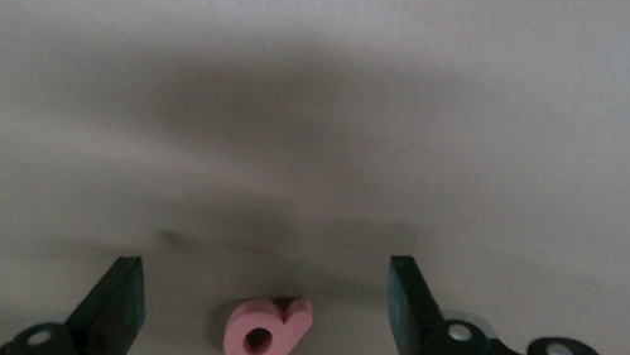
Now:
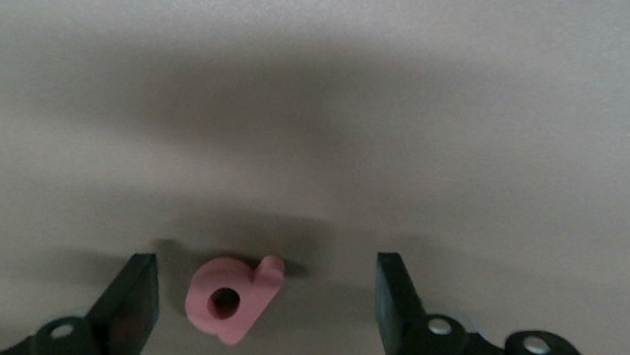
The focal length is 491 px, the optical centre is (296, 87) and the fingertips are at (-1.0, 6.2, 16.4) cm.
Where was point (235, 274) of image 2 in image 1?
[268, 316]
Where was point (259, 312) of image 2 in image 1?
[290, 348]
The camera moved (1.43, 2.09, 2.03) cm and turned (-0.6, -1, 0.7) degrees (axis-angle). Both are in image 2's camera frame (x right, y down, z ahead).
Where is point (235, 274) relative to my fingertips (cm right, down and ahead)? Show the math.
In image 1: (268, 316)
Lens distortion: small
Without the rotation = (268, 316) rotated by (0.6, 1, -0.7) degrees = (279, 310)
Disparity in x = 279 - 235 = 44 px
Pixels from centre = 279 - 296 = -17 px
Depth = (focal length * move right - pixels from centre * move ahead) / disparity = (491 * 1.43 - (-17) * 2.03) / 44 = (702.13 - (-34.51)) / 44 = 736.64 / 44 = 16.7 cm
Right of the camera = (x - centre x) * depth / focal length = (235 - 296) * 16.7 / 491 = -2.1 cm
Down from the camera = (y - centre y) * depth / focal length = (274 - 87) * 16.7 / 491 = 6.4 cm
From the fingertips = (right, down, depth) - fingertips = (-2.1, 6.4, 16.7) - (-1.0, 6.2, 16.4) = (-1.1, 0.2, 0.3) cm
Between the fingers? yes
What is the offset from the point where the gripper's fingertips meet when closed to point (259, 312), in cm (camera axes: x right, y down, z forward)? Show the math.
In image 1: (290, 348)
Lens distortion: small
Without the rotation = (290, 348) rotated by (0.6, 1, -0.7) degrees = (302, 341)
Disparity in x = 302 - 259 = 43 px
Pixels from centre = 302 - 296 = 6 px
Depth = (focal length * move right - pixels from centre * move ahead) / disparity = (491 * 1.43 - 6 * 2.03) / 43 = (702.13 - 12.18) / 43 = 689.95 / 43 = 16.0 cm
Right of the camera = (x - centre x) * depth / focal length = (259 - 296) * 16.0 / 491 = -1.2 cm
Down from the camera = (y - centre y) * depth / focal length = (312 - 87) * 16.0 / 491 = 7.3 cm
From the fingertips = (right, down, depth) - fingertips = (-1.2, 7.3, 16.0) - (-1.0, 6.2, 16.4) = (-0.2, 1.1, -0.4) cm
Between the fingers? maybe
